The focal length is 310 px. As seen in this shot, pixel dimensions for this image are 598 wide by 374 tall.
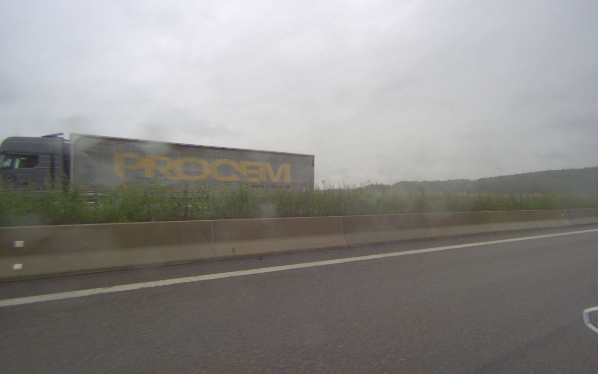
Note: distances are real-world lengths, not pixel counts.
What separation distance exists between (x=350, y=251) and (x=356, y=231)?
1207 millimetres

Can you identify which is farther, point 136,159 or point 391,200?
point 136,159

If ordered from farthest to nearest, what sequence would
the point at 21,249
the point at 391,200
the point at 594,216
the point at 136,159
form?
the point at 594,216 → the point at 136,159 → the point at 391,200 → the point at 21,249

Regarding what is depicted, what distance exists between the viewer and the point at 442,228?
34.2 ft

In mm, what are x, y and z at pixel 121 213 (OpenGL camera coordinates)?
(-3788, -483, -6471)

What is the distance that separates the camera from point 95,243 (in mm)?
5555

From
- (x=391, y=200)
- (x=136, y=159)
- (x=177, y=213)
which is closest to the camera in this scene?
(x=177, y=213)

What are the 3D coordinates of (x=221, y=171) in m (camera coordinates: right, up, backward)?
(-4.72, 1.02, -18.06)

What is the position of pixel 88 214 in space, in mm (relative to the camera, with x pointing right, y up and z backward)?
(-4394, -495, -6335)

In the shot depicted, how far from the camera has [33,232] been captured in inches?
203

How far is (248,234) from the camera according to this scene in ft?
23.1

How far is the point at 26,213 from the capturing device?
573 cm

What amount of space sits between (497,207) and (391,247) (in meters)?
7.92

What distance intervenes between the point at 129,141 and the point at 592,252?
18391 millimetres

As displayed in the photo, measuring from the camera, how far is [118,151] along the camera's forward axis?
15.5m

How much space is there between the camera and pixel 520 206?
48.9ft

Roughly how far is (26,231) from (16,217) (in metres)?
0.58

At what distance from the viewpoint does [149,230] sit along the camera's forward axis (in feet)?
19.7

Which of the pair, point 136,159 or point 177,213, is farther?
point 136,159

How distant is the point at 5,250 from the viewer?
4913 mm

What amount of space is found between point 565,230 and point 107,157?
68.1ft

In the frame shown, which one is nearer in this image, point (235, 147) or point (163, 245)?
point (163, 245)

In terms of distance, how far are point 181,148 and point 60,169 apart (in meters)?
6.23
